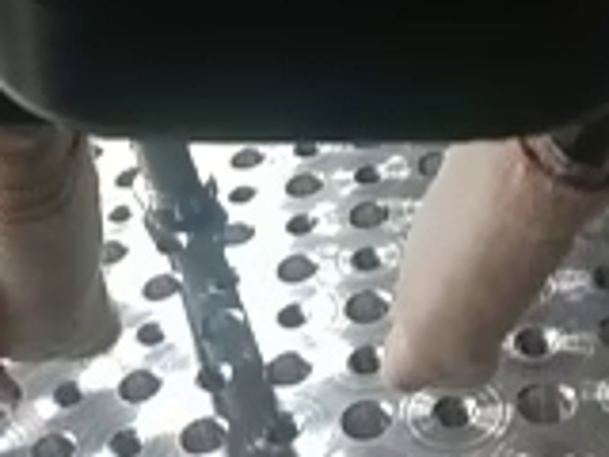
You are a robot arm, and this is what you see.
**how far is it pixel <363, 230> to the slim metal post at <207, 291>
A) 0.018m
B) 0.118m
C) 0.033m
D) 0.063m**
C

**how far is it pixel <245, 306> to pixel <47, 375>
A) 0.040m
B) 0.076m**
A

**how far is it pixel <264, 291> to pixel <180, 451>
A) 0.041m
B) 0.023m**
A

**how far is it pixel <215, 302> to pixel <580, 295>
A) 0.068m
B) 0.039m**
A

**Who's farther from the camera here, pixel <180, 451> or the slim metal post at <207, 291>?
A) the slim metal post at <207, 291>
B) pixel <180, 451>**
A

